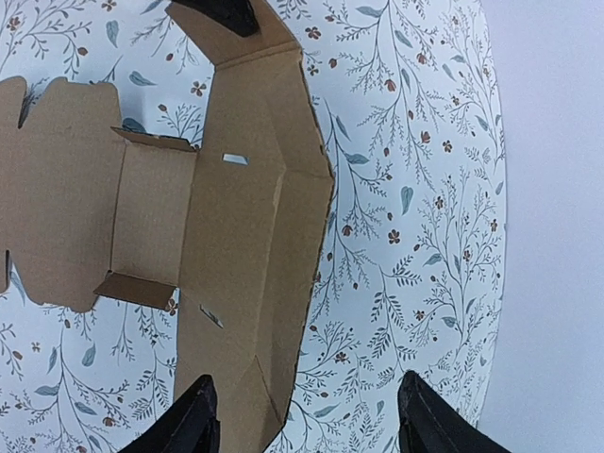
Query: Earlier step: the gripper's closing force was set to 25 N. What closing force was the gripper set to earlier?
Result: The gripper's closing force was set to 25 N.
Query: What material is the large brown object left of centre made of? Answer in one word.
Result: Cardboard
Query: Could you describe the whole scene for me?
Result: A brown cardboard box, partly unfolded with its flaps and slots showing, lies on a white surface patterned with blue-grey leaves and small brown flowers. Black gripper fingers reach in from the bottom edge, and another dark shape touches the cardboard at the top. A plain pale area fills the right side.
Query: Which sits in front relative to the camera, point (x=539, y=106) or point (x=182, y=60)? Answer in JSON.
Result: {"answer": "point (x=182, y=60)"}
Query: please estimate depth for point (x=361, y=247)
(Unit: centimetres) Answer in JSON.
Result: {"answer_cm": 32.7}
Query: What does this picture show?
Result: It shows an unfolded brown cardboard box on a floral-patterned surface, with black gripper fingers at the bottom edge.
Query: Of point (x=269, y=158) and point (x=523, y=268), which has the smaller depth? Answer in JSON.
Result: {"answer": "point (x=269, y=158)"}
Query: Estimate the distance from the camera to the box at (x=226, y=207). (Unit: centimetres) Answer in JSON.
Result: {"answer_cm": 19.1}
